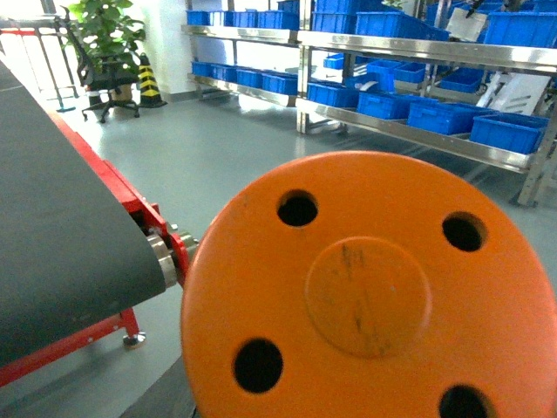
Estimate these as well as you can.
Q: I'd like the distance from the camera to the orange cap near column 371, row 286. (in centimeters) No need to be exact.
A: That's 7 centimeters.
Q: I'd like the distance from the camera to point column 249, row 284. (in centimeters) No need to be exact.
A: That's 7 centimeters.
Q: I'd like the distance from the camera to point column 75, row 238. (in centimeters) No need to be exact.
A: That's 51 centimeters.
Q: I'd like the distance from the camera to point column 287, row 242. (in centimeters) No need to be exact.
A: That's 8 centimeters.
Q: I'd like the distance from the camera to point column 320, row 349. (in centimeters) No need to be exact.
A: That's 7 centimeters.
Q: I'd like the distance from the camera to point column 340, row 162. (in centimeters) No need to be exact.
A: That's 8 centimeters.
